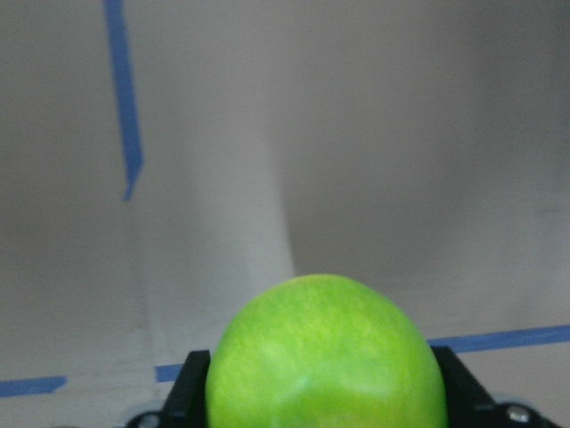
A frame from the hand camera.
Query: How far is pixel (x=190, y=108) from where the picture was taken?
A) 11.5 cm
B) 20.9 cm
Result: B
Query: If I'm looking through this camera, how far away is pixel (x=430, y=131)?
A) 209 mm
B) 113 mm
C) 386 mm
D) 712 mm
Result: A
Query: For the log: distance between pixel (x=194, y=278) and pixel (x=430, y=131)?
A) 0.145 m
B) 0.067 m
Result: A
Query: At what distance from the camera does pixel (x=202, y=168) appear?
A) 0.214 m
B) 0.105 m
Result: A
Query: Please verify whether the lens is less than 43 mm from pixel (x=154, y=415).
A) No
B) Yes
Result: A
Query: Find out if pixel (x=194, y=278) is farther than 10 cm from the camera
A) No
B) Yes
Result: B
